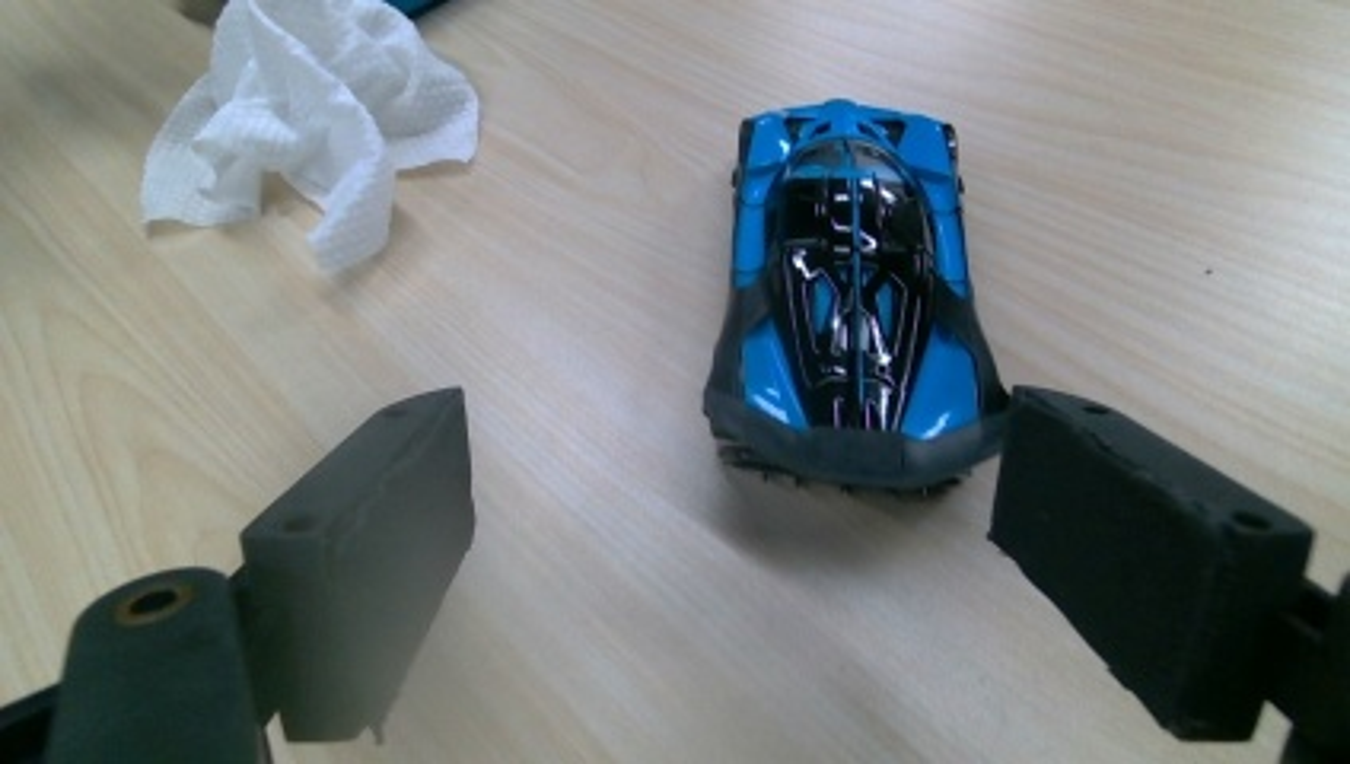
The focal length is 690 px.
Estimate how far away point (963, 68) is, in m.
0.265
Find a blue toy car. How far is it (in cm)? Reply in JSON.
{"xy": [854, 396], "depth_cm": 15.3}
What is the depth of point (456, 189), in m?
0.250
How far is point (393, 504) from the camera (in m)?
0.074
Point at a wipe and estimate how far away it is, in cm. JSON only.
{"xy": [326, 103], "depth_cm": 22.6}
